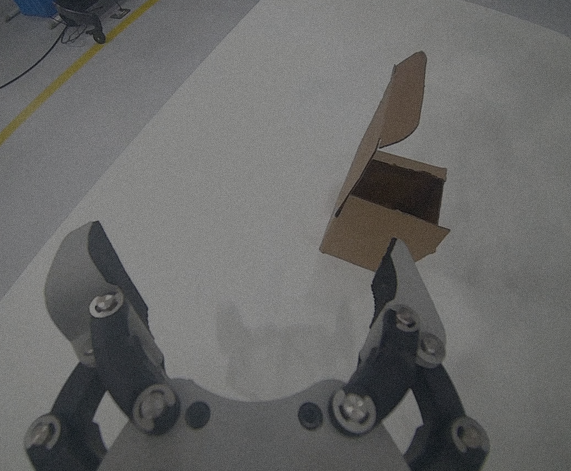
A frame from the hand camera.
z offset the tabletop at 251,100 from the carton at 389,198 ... 12 centimeters
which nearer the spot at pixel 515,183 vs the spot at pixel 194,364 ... the spot at pixel 194,364
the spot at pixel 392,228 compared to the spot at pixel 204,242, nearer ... the spot at pixel 392,228
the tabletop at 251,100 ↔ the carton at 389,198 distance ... 25 centimeters
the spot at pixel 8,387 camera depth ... 21 centimeters
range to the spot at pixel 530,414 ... 24 centimeters
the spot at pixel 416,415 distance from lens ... 23 centimeters
